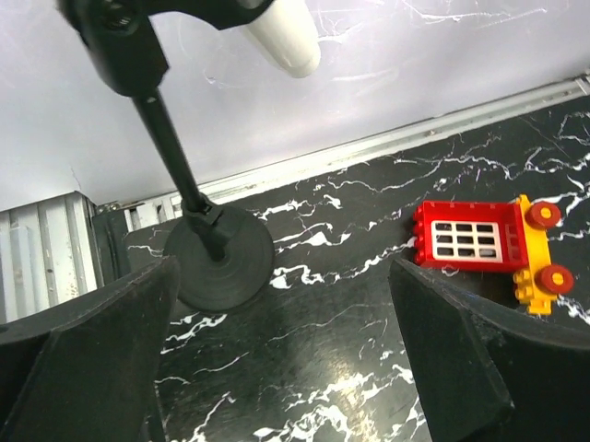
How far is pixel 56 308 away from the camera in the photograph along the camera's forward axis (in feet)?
0.298

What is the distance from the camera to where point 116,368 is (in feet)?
0.318

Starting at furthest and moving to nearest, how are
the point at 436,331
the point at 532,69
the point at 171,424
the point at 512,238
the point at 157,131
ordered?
the point at 532,69
the point at 512,238
the point at 171,424
the point at 157,131
the point at 436,331

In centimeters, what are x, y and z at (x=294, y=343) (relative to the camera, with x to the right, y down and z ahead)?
(0.6, 11.7, 35.2)

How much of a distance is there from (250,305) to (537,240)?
0.288 metres

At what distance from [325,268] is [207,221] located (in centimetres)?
17.6

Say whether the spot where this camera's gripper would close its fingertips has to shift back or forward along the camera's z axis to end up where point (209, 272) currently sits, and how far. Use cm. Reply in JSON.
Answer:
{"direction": "forward", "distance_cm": 20.4}

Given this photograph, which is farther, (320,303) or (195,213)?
(320,303)

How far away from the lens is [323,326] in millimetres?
359

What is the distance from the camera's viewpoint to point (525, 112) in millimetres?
462

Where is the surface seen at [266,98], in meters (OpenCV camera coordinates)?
(-0.021, -0.123, 0.353)

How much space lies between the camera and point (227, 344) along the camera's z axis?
1.148 ft

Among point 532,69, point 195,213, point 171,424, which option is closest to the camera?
point 195,213

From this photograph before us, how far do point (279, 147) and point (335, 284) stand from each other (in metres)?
0.178

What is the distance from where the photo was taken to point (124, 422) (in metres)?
0.102

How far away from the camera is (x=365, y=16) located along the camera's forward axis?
11.76 inches

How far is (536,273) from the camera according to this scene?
0.335 meters

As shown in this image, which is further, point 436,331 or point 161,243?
point 161,243

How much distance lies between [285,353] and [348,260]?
11.4 centimetres

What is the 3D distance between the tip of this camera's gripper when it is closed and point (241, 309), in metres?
0.224

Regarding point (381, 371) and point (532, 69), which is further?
point (532, 69)

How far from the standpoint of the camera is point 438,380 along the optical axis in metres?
0.103

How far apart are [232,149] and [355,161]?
0.144 metres

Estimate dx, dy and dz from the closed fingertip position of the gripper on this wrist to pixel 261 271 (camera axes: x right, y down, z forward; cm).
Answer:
(-2.5, 2.9, 21.2)

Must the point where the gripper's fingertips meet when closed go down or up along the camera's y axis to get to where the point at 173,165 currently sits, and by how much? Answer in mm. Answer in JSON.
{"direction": "up", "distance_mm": 49}

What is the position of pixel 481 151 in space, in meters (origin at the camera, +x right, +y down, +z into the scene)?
(0.236, -0.089, 0.437)

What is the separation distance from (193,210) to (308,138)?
9.50 inches
